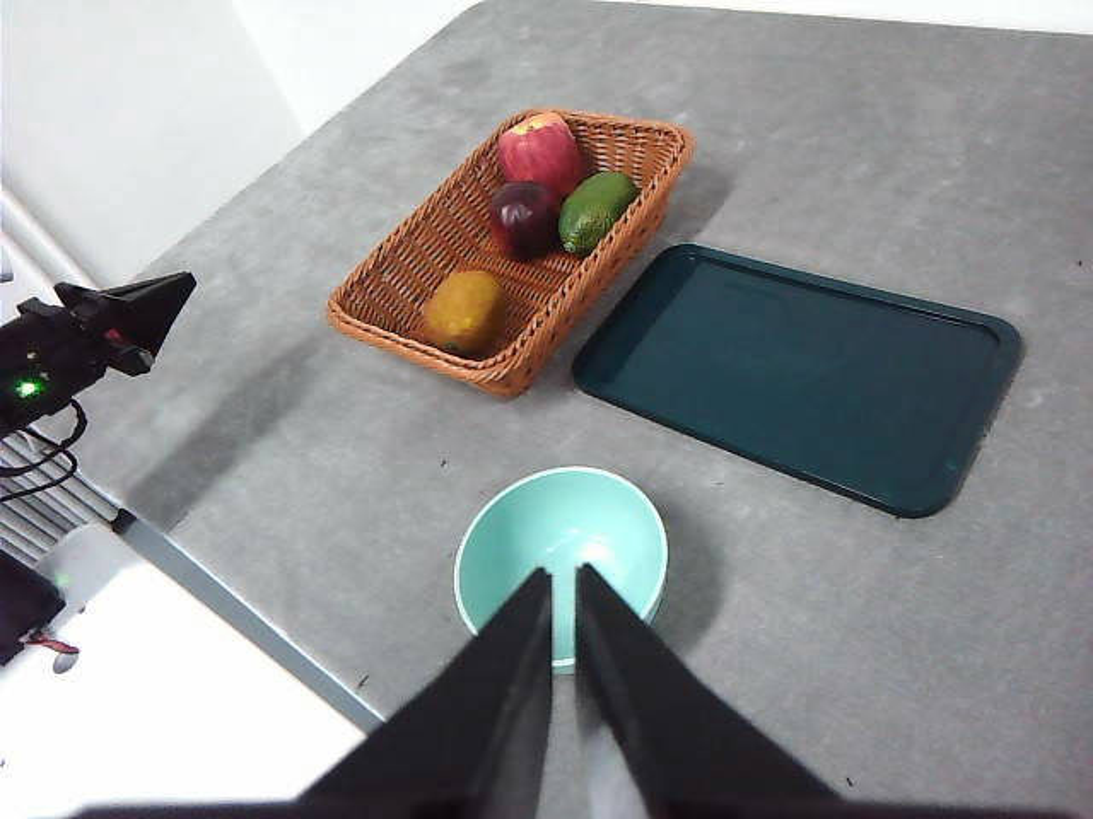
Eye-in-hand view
deeper object, the bowl located at (564, 519) vs the wicker basket - the wicker basket
est. length of the dark tray - 26.6 centimetres
the dark tray distance from lens - 49.6 centimetres
